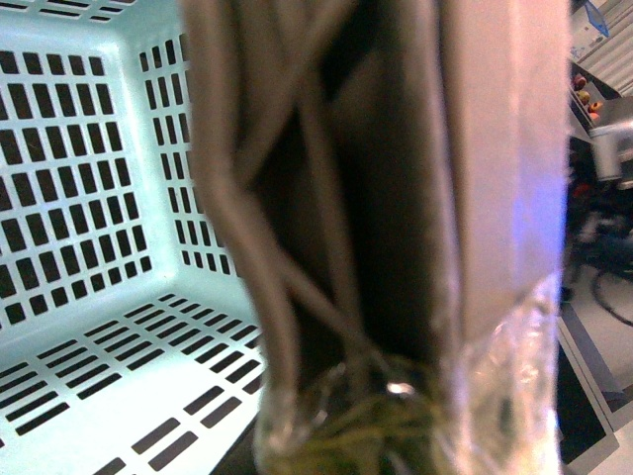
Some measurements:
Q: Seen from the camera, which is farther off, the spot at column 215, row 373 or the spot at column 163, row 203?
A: spot at column 163, row 203
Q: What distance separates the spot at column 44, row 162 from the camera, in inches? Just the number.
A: 10.3
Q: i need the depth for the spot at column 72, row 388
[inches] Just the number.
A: 9.0
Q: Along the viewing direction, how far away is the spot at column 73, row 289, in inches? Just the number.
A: 11.3
